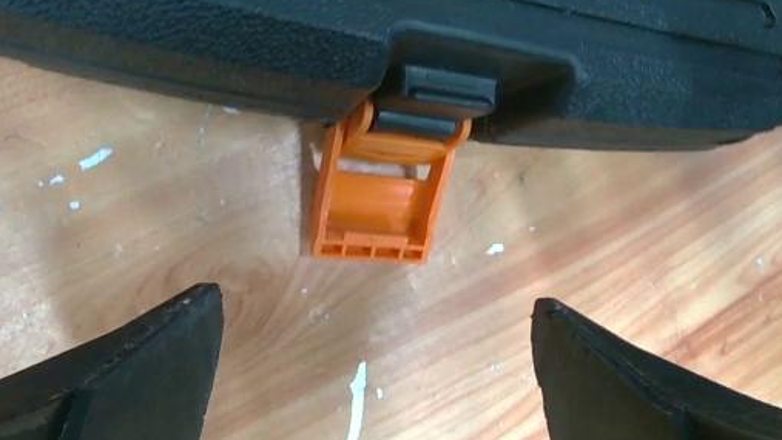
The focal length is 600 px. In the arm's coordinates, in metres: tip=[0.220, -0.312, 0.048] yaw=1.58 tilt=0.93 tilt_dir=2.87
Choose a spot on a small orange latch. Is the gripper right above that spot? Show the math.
Small orange latch: at (377, 189)
Where the gripper would land: (334, 292)
Error right in the picture ≈ 0.009 m
Error up in the picture ≈ 0.032 m
Picture right, in the arm's axes = (cos(yaw), sin(yaw)) = (cos(1.58), sin(1.58)) = (-0.009, 1.000)
Picture up, in the arm's axes = (-sin(yaw), cos(yaw)) = (-1.000, -0.009)
Move = error right × picture right + error up × picture up = 0.009 × (-0.009, 1.000) + 0.032 × (-1.000, -0.009) = (-0.032, 0.009) m
Target = tip + move = (0.220, -0.312) + (-0.032, 0.009) = (0.188, -0.303) m
Length of the move = √((-0.032)² + 0.009²) = 0.033 m
Lined up (within 0.02 m)? 0.033 ≥ 0.02, so no
